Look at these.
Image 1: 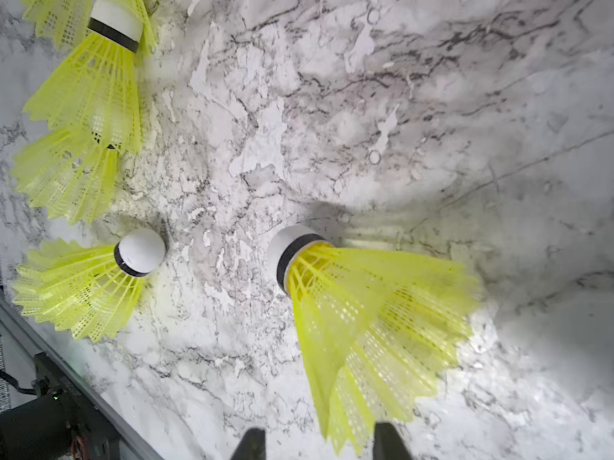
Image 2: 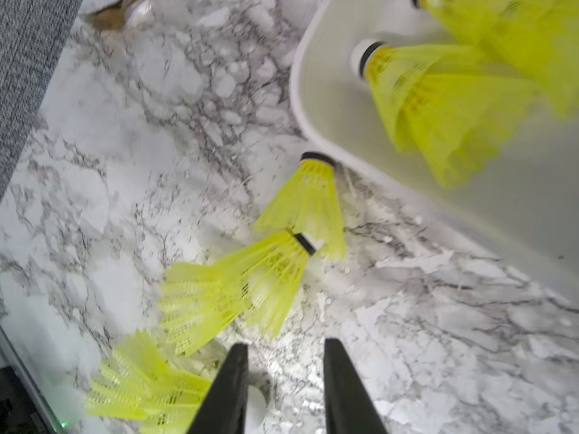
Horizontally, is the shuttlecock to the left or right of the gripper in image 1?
left
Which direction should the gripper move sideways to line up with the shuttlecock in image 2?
right
